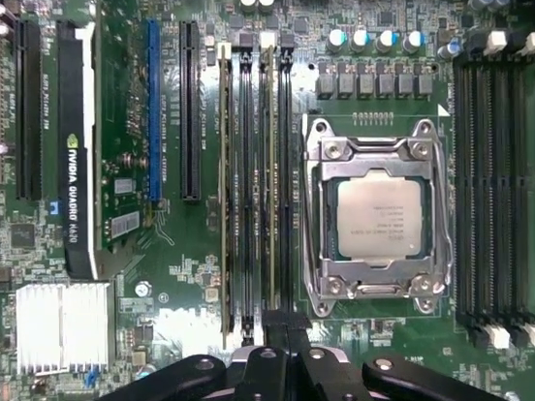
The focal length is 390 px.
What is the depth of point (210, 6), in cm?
20.0
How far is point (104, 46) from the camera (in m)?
0.131
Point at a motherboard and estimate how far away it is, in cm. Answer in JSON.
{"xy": [194, 263], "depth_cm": 19.8}
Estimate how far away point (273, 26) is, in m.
0.200
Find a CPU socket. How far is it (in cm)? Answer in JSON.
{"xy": [377, 219], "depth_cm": 19.5}
